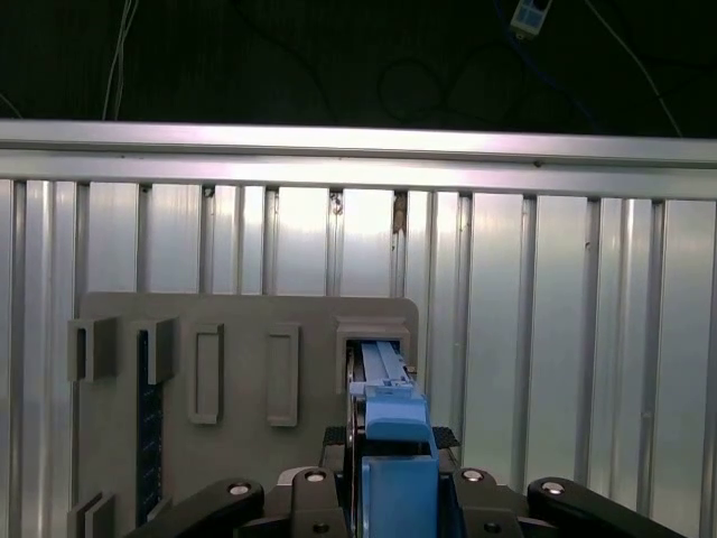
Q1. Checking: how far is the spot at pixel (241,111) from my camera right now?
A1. 110.3cm or so.

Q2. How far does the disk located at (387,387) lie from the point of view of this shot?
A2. Roughly 14.9cm.

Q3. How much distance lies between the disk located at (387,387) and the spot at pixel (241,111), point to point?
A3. roughly 109.4cm

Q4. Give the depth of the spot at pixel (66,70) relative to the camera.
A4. 111.8cm, roughly.

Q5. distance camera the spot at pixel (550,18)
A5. Depth: 108.8cm.

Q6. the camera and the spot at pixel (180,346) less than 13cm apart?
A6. no

